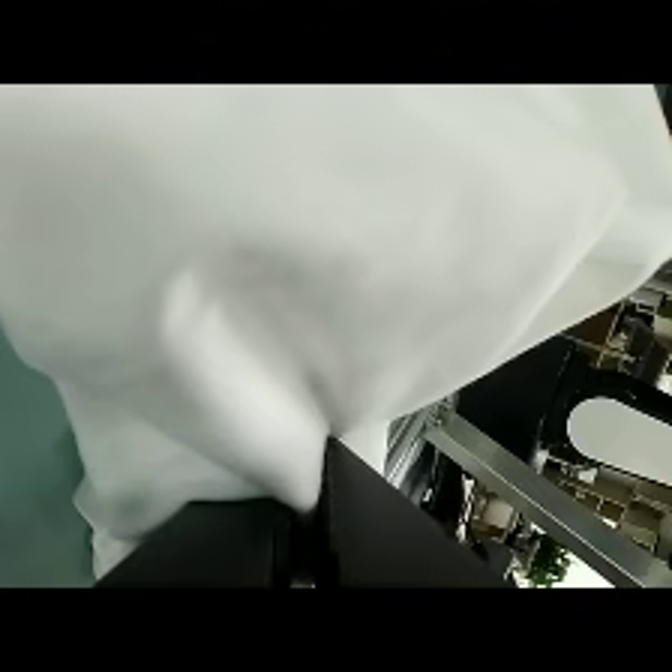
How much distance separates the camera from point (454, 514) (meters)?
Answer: That's 0.66 m.
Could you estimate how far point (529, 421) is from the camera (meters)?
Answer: It's 0.59 m away.
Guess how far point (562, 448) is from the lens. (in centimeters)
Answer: The camera is 58 cm from point (562, 448).
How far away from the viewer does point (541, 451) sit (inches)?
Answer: Around 23 in.
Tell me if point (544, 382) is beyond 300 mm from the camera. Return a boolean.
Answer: True
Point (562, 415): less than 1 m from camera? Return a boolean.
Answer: True
